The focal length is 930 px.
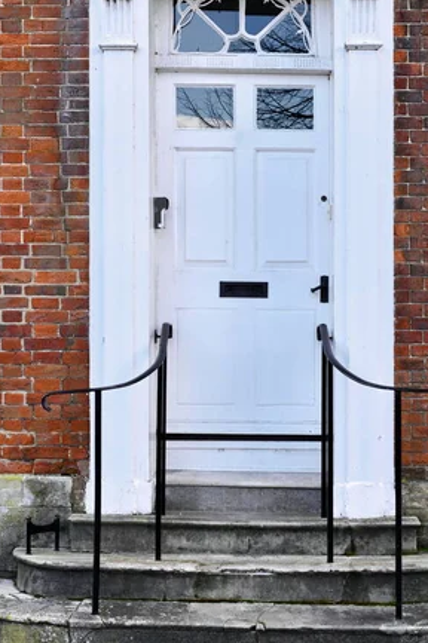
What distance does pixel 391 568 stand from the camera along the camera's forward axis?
4.30 meters

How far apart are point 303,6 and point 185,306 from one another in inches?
70.7

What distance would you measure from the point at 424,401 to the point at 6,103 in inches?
106

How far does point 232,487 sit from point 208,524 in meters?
0.33

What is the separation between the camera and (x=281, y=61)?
16.4 ft

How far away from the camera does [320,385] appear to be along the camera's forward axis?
5122 millimetres

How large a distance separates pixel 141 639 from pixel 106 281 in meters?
1.76

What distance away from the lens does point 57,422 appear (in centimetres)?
490

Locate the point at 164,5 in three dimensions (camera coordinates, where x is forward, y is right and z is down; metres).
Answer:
(5.08, -0.28, -1.75)

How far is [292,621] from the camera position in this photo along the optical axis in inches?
160

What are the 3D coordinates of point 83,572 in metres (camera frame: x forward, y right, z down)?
(4.40, -0.61, 1.17)

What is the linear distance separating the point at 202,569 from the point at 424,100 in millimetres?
2611

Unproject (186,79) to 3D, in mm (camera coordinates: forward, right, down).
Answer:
(5066, -152, -1334)

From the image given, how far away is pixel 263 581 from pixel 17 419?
5.12ft

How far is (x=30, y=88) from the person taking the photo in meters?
4.88

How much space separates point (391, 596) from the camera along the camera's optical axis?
4.29 meters

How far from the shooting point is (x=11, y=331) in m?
4.92

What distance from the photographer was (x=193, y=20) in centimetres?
510
